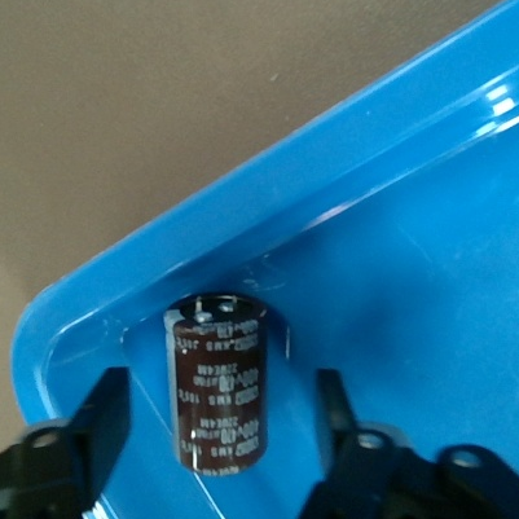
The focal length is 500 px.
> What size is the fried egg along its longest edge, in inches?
I can't answer that: there isn't a fried egg in the photo.
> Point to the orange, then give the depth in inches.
This image doesn't seem to have an orange in it.
